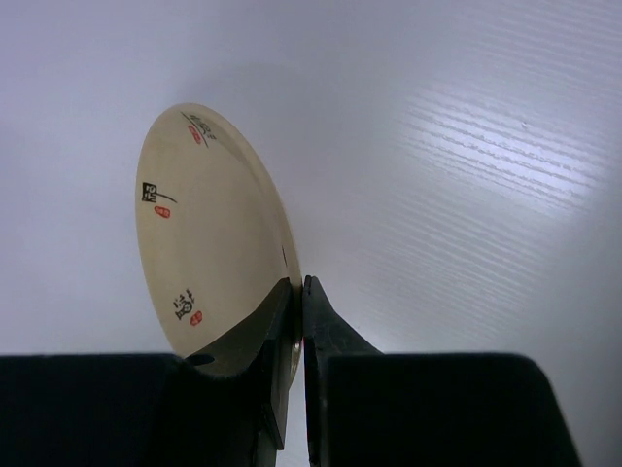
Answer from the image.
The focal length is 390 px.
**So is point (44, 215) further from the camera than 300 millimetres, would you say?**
no

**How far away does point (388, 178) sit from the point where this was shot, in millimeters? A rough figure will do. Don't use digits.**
two hundred twelve millimetres

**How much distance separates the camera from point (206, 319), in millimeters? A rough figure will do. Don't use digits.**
two hundred twenty millimetres

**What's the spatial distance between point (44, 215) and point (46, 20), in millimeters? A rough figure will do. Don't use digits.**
one hundred eighteen millimetres

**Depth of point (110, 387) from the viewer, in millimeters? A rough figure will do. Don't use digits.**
thirty-two millimetres

